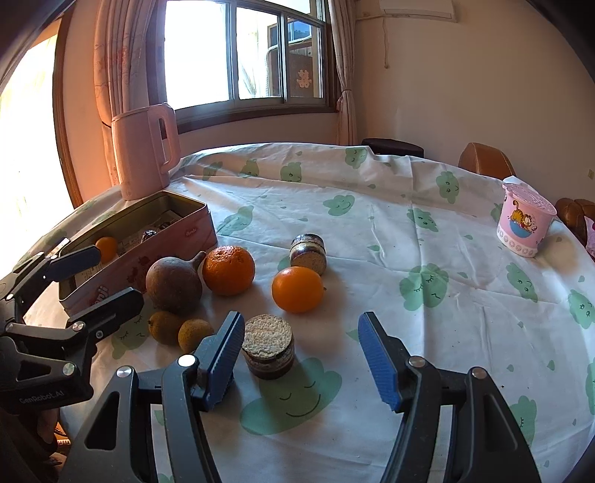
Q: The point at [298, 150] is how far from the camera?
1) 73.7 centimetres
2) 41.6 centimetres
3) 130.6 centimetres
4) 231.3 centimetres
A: 2
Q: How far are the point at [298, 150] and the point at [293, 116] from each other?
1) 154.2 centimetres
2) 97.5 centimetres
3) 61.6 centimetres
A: 1
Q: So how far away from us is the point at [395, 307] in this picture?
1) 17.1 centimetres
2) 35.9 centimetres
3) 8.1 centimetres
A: 1
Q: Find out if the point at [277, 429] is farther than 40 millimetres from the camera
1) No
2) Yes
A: 2
